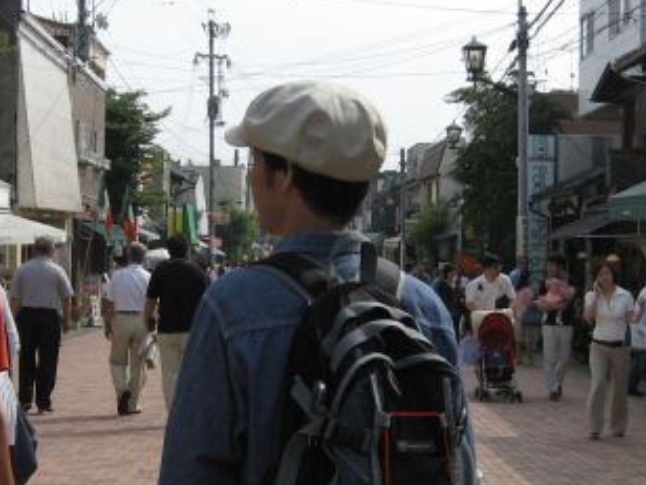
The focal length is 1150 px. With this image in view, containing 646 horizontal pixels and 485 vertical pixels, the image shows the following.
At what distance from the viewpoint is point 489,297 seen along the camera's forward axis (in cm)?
1464

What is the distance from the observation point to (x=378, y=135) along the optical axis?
85.6 inches

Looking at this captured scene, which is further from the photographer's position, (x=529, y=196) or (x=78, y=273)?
(x=78, y=273)

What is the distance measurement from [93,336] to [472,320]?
12.9 metres

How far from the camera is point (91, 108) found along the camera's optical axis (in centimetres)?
3703

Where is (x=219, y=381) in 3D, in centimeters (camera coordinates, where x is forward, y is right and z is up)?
(194, -18, -24)

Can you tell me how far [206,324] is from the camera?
1.98 metres

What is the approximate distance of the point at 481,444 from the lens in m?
10.7

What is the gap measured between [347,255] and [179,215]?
48044 millimetres

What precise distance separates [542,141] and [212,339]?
26.7 metres

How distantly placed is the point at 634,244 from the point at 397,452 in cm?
2030

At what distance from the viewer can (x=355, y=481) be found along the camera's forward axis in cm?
182

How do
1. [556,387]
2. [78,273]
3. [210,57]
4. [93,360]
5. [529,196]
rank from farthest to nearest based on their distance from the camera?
[210,57] → [78,273] → [529,196] → [93,360] → [556,387]

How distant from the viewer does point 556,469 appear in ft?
30.9

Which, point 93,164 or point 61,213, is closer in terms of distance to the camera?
point 61,213

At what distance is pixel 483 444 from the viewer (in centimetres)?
1077

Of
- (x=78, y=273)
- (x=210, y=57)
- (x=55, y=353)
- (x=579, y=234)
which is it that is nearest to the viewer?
(x=55, y=353)

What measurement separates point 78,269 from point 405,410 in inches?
1412

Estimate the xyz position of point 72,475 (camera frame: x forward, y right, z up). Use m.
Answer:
(8.52, -1.89, -1.76)

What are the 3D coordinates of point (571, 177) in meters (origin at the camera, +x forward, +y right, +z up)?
(28.13, 5.97, 1.56)

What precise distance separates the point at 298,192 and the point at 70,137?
93.9ft

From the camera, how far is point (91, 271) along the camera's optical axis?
1532 inches

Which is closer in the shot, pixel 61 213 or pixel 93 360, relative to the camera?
pixel 93 360
